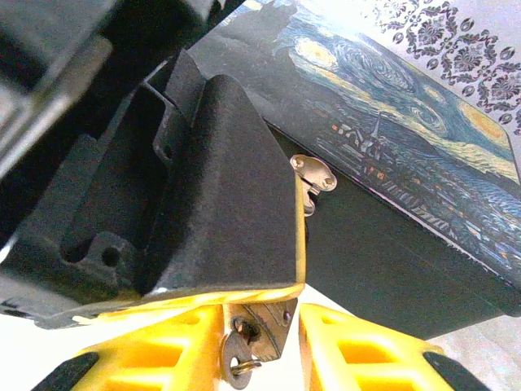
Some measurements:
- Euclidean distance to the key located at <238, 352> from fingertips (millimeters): 11
